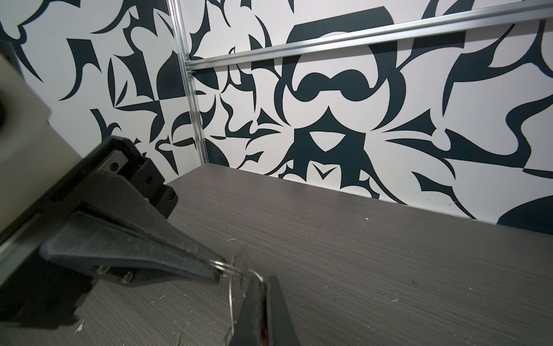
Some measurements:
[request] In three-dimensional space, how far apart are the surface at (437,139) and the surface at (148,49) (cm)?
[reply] 92.6 centimeters
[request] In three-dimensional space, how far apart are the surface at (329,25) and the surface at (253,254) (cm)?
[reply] 57.4 centimeters
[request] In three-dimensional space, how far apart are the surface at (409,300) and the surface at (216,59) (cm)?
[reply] 81.9 centimeters
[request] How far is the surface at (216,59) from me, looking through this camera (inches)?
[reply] 27.8 inches
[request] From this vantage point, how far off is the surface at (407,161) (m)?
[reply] 0.531 meters
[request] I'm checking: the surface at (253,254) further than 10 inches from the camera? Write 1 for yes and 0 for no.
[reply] 1
